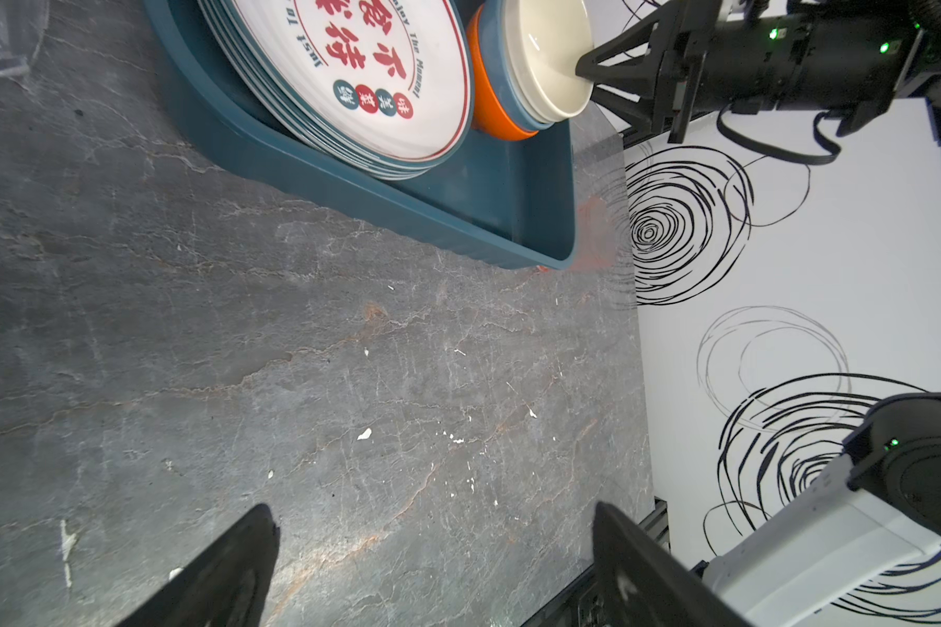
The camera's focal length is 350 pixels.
The arm's lateral step to align the jaws with the blue bowl near (489,22) is 4.8 cm right.
The TCP reaches the top plate near (364,57) after a tool-frame translation of 4.7 cm left, 13.1 cm up and 23.5 cm forward.
Measured against the claw, the orange bowl near (493,120) lies right.
As far as I can tell, the orange bowl near (493,120) is 32.2 cm from the camera.
